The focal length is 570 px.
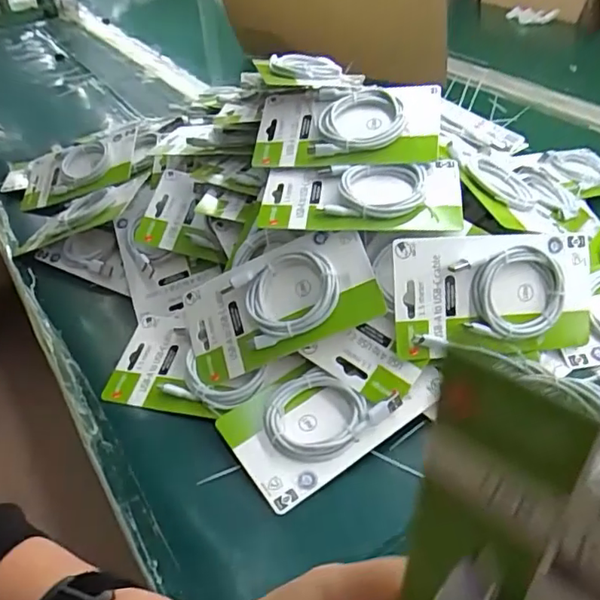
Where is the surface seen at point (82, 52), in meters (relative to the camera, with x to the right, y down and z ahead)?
(-0.543, -0.618, 1.417)

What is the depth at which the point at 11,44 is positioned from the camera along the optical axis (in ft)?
4.923

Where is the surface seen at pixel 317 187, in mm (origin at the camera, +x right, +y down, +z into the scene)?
(17, -106, 534)

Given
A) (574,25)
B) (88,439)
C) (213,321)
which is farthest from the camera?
(574,25)

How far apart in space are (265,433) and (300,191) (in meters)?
0.225

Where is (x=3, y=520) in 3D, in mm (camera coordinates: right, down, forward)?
(-167, 124, 319)

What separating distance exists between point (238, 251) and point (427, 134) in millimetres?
211

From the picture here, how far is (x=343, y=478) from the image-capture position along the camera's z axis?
436mm

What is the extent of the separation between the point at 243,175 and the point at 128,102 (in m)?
0.703

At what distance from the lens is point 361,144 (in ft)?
1.780

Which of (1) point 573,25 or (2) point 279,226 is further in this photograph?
(1) point 573,25

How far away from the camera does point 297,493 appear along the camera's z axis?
16.98 inches

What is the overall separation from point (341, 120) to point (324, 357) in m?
0.239

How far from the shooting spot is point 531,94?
1.030m

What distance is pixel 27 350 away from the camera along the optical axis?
5.689ft

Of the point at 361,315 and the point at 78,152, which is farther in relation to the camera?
the point at 78,152

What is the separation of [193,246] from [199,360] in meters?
0.143

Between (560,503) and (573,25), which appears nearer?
(560,503)

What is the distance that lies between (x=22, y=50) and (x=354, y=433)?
150.8cm

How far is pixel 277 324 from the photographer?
48.6cm

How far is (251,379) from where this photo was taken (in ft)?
1.616

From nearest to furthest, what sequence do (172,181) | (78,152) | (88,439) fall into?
(88,439) → (172,181) → (78,152)

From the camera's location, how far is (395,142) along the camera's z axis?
531 millimetres
